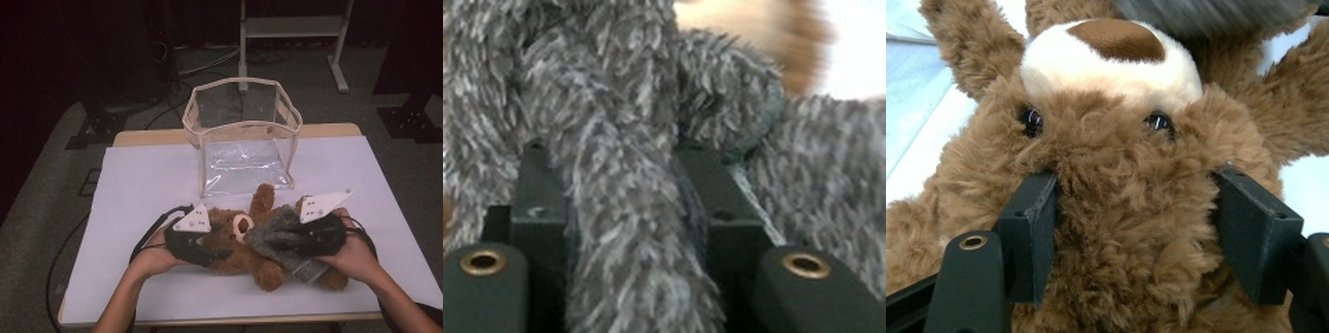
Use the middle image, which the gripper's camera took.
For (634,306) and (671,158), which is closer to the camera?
(634,306)

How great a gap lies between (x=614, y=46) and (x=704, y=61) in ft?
0.078

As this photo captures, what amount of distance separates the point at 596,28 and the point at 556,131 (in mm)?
21

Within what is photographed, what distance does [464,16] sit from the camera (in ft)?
0.314

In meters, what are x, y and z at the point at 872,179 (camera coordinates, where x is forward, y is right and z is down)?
(0.113, 0.038, 0.002)

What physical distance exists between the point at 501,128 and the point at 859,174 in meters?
0.069

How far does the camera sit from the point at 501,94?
3.67 inches

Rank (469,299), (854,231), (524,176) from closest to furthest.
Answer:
(469,299), (524,176), (854,231)

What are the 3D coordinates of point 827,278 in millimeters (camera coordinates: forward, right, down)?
(71, 19, 13)

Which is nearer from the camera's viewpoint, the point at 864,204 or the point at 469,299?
the point at 469,299

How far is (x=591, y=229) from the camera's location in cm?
7.6

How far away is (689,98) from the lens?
10.9 cm

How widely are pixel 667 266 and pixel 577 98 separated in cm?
3.2

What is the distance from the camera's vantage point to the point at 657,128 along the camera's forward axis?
0.093 m

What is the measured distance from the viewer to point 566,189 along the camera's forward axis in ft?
0.267

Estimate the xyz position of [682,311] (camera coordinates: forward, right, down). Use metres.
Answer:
(0.069, 0.002, 0.018)

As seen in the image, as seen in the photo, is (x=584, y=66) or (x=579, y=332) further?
(x=584, y=66)

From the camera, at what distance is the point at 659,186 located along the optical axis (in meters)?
0.082

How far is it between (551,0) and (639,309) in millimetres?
56

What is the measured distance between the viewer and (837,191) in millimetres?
112

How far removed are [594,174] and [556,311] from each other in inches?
0.80

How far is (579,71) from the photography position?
9.2 centimetres

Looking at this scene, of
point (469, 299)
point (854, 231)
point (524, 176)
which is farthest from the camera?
point (854, 231)
